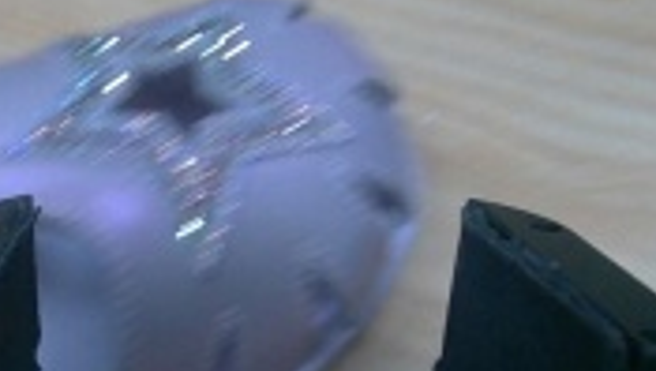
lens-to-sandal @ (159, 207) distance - 12.2 cm.
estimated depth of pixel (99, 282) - 11.8 cm.
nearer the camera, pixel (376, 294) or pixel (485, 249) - Pixel (485, 249).
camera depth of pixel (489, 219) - 10.0 cm.
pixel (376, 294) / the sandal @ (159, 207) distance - 4.7 cm.
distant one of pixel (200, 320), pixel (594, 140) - Pixel (594, 140).
